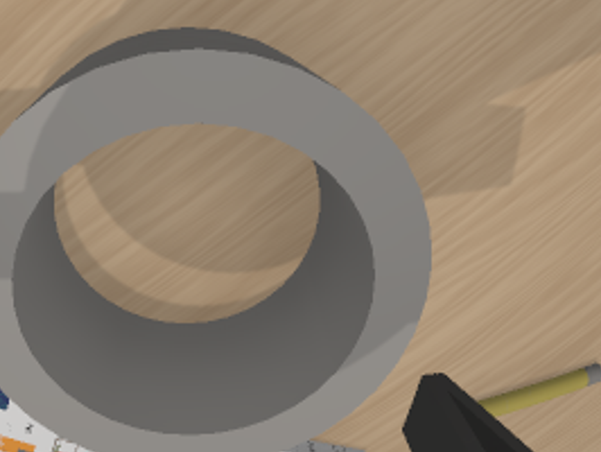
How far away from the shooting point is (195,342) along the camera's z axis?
15.9 cm

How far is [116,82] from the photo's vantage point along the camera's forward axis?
0.09m

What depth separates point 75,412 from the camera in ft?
0.38

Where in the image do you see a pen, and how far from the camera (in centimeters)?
(543,389), 21.1 centimeters

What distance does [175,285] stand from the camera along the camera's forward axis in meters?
0.16

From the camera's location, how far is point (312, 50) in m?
0.14

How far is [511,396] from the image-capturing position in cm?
21.0

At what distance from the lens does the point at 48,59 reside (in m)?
0.13

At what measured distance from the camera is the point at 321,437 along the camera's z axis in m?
0.20
